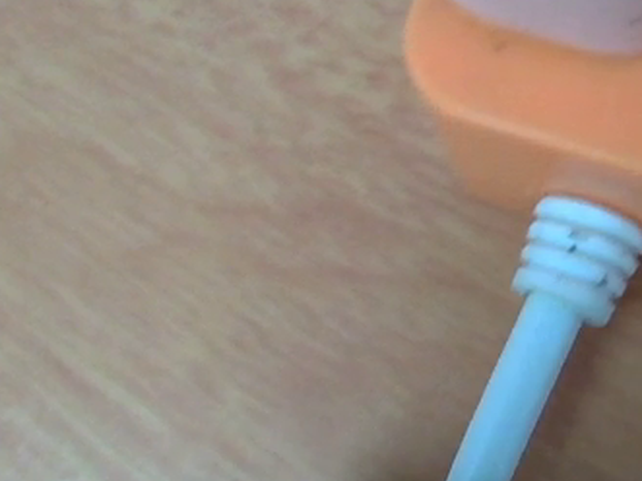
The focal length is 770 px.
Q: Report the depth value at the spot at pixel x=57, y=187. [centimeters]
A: Looks like 12.7cm.
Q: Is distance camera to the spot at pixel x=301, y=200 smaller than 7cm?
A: No.
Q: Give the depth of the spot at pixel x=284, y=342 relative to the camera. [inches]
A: Roughly 4.3in.
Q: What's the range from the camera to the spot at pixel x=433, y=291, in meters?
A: Approximately 0.104m.
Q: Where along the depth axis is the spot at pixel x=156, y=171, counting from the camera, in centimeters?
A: 12.2cm or so.
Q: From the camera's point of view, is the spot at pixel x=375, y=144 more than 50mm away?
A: Yes.
